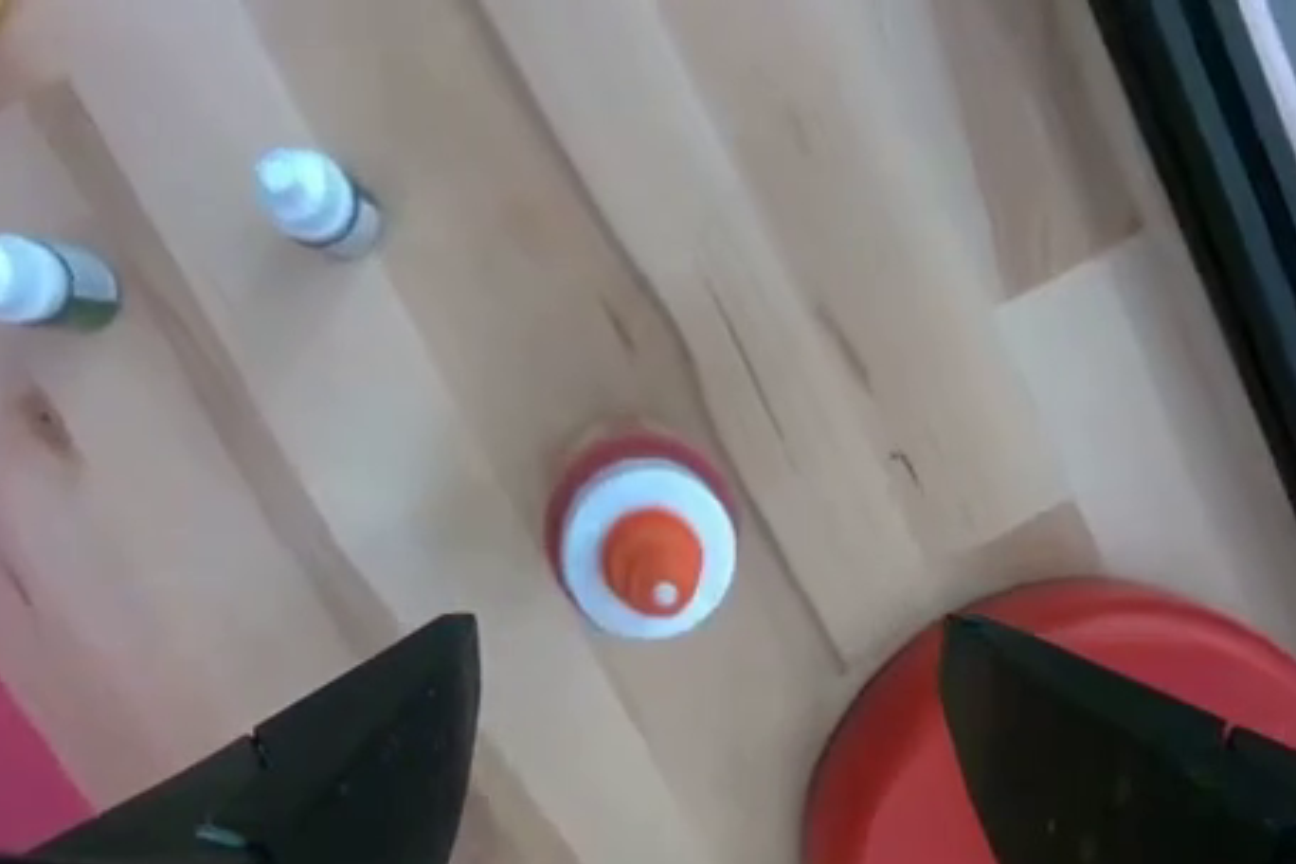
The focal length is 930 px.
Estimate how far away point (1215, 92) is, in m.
0.219
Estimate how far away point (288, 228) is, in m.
0.191
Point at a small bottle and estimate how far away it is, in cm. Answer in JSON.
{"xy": [27, 282], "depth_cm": 18.7}
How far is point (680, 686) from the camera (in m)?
0.246
